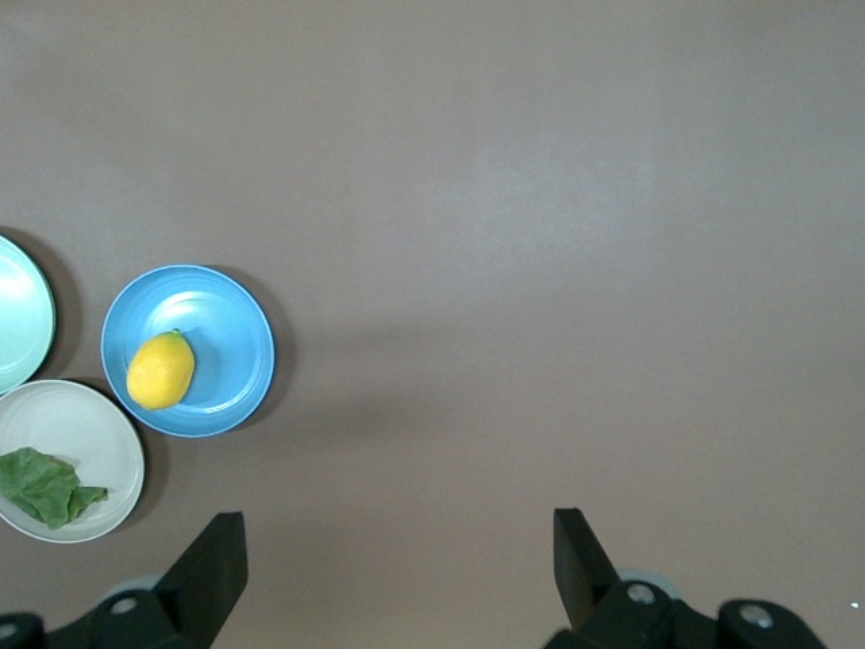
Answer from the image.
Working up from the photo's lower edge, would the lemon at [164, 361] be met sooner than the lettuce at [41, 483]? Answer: no
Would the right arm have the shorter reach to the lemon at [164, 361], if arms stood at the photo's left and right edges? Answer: no
